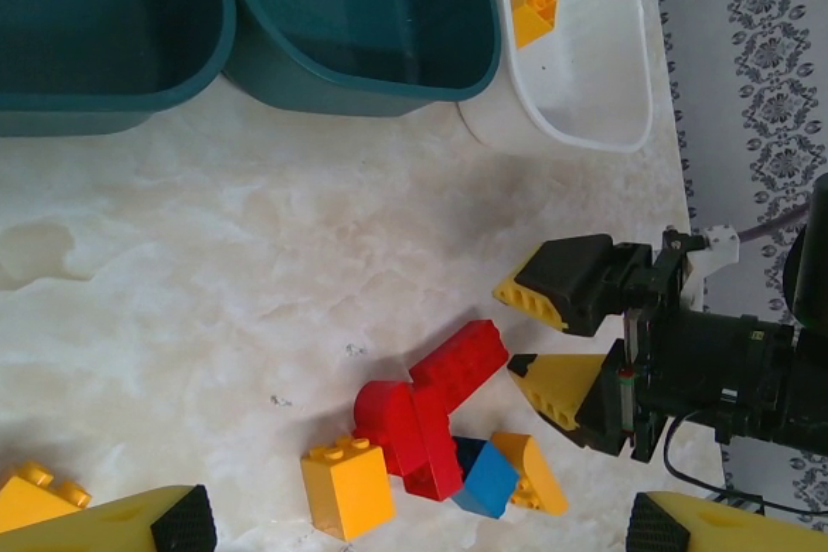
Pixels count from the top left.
Would choosing the yellow brick at (x=346, y=474) be an error if the request was for whichever of the yellow brick at (x=346, y=474) and the red lego at (x=472, y=357) is further right in the image?
Yes.

In a horizontally mirrored copy of this shot, the red lego at (x=472, y=357) sits on which side of the yellow brick at (x=346, y=474), right or left?
Left.

